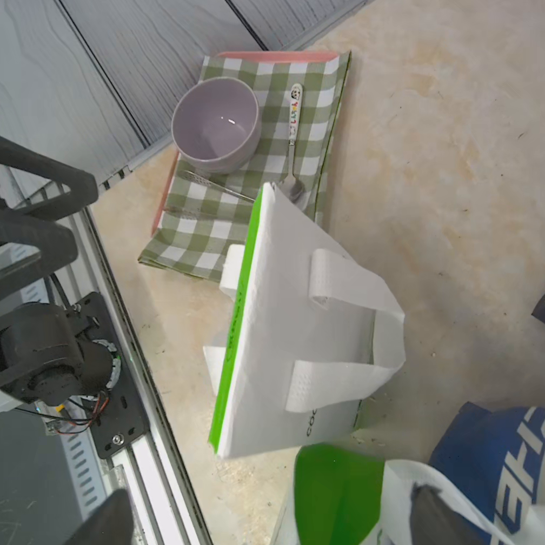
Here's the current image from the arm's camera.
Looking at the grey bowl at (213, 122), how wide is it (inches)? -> 4.5
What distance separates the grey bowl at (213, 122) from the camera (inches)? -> 19.1
